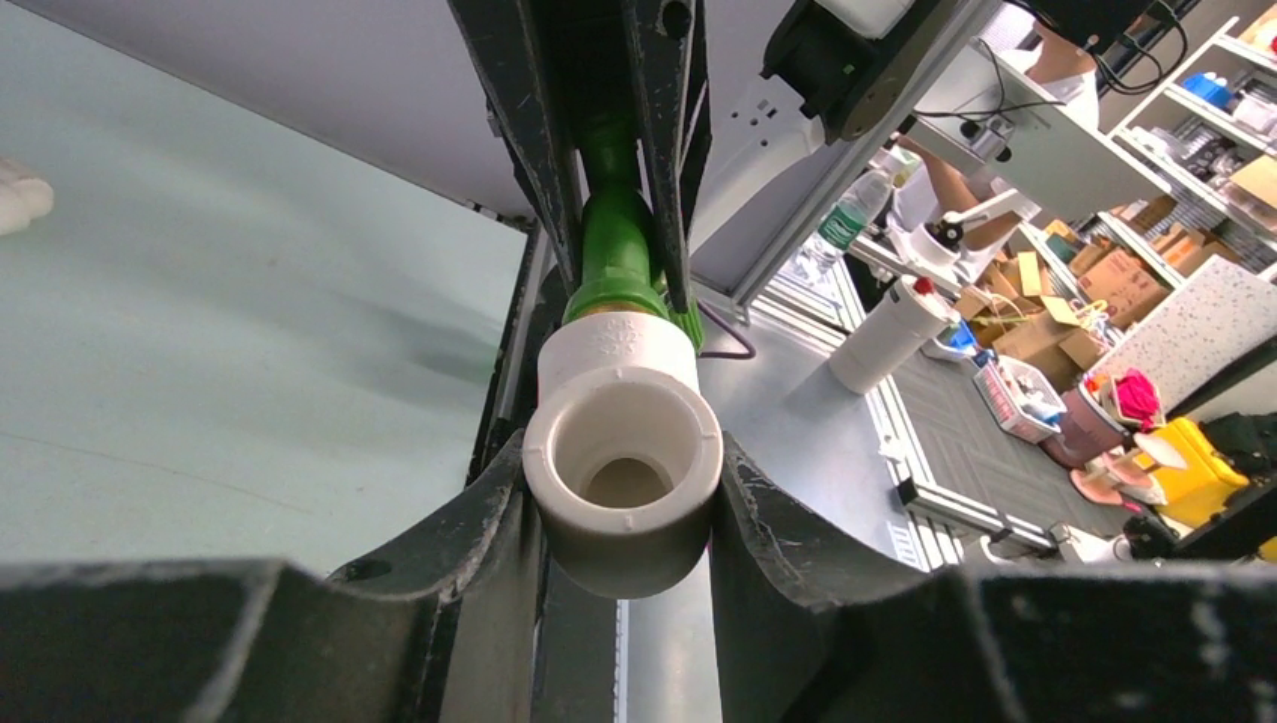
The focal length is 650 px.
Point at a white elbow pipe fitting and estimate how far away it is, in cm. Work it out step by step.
Location: (622, 443)
Edges: (598, 593), (646, 314)
Span in the image = √((646 − 598)² + (593 − 314)²) = 283 px
True span ≈ 5.8 cm
Distance from the camera = focal length × true span / span in the image = 650 × 5.8 / 283 = 13.3 cm
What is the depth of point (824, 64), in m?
0.455
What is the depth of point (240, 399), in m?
0.459
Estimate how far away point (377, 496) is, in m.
0.462
